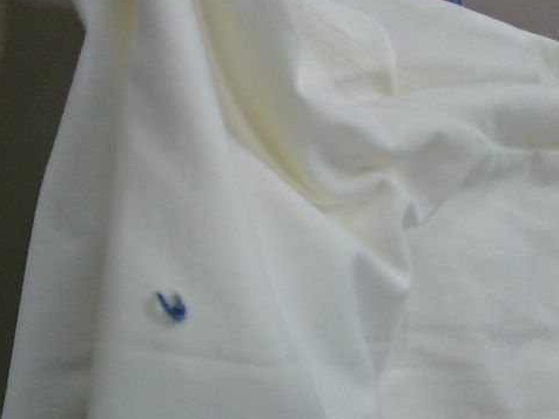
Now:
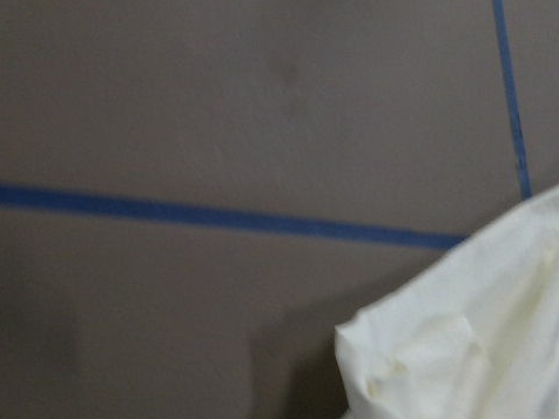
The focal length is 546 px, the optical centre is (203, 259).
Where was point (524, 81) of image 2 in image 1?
out of view
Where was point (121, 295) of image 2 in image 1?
out of view
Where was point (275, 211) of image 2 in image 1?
out of view
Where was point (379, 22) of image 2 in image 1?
out of view
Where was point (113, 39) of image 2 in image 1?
out of view
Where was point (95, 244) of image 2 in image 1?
out of view
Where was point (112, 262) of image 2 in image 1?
out of view
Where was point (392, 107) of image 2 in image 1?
out of view
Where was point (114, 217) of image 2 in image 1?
out of view
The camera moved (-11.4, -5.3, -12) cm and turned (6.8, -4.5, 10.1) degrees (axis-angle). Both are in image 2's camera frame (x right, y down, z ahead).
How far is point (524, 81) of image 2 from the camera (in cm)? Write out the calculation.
In image 1: out of view, so can't triangulate
Depth by eye: about 39.5 cm
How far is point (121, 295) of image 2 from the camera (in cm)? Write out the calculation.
In image 1: out of view, so can't triangulate
Depth by eye: about 26.5 cm
